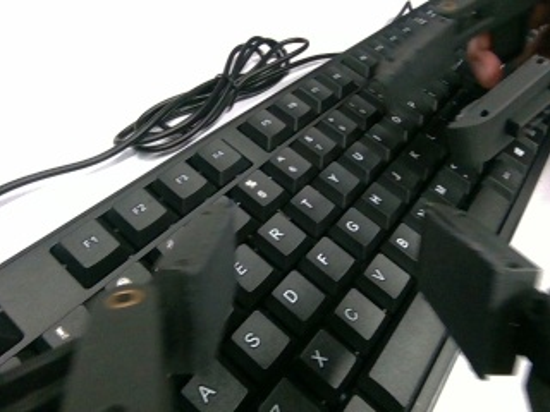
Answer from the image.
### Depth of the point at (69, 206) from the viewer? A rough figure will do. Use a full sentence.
In this image, the depth of the point at (69, 206) is roughly 15 cm.

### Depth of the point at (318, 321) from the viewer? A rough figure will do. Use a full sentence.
In this image, the depth of the point at (318, 321) is roughly 12 cm.

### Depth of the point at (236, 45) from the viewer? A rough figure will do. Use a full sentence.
In this image, the depth of the point at (236, 45) is roughly 24 cm.

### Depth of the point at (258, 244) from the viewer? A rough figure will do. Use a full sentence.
In this image, the depth of the point at (258, 244) is roughly 14 cm.

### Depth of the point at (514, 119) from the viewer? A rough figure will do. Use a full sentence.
In this image, the depth of the point at (514, 119) is roughly 13 cm.

